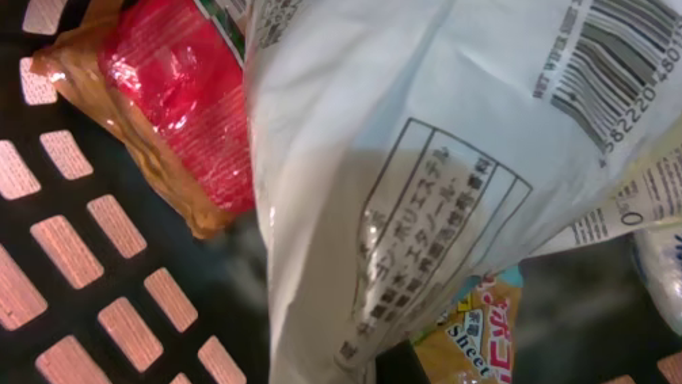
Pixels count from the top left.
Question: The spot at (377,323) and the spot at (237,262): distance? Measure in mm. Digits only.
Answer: 139

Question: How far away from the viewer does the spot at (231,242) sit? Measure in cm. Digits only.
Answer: 19.8

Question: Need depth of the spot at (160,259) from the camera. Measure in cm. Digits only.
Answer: 18.5

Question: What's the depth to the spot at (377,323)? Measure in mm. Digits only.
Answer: 72

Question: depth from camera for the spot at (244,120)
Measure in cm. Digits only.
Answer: 14.6

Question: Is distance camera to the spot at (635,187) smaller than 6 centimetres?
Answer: No

